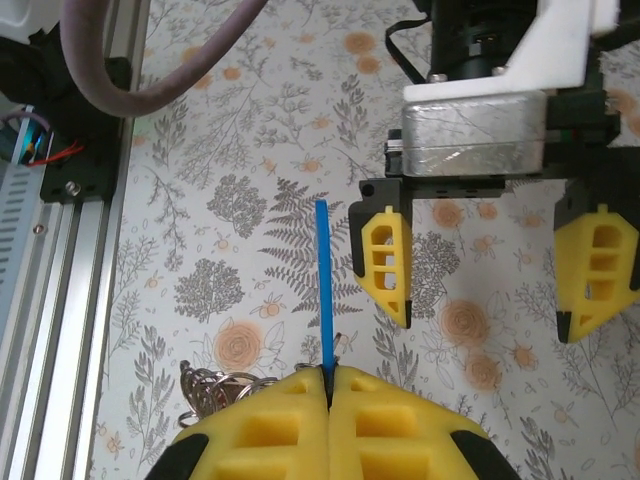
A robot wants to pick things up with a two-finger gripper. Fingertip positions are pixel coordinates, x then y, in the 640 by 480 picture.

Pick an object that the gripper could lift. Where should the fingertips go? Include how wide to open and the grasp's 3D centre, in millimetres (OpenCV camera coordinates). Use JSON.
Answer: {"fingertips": [[377, 67], [420, 71]], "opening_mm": 50, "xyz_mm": [89, -200, 454]}

